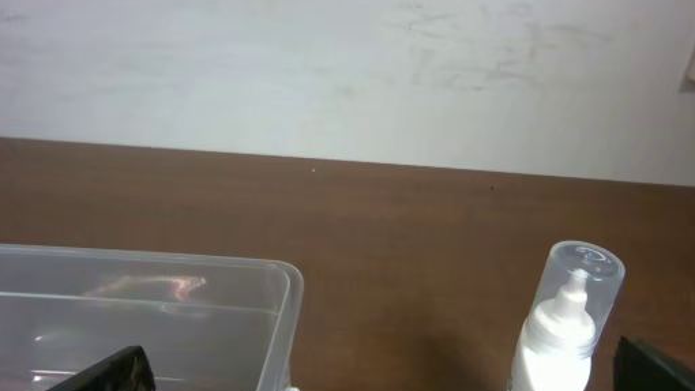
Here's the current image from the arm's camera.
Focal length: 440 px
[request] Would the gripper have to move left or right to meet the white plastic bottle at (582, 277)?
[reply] Right
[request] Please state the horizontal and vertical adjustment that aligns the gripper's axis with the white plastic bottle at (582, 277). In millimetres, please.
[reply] 89 millimetres to the right, 30 millimetres down
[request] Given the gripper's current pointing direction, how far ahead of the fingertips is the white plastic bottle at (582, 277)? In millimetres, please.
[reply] 82 millimetres
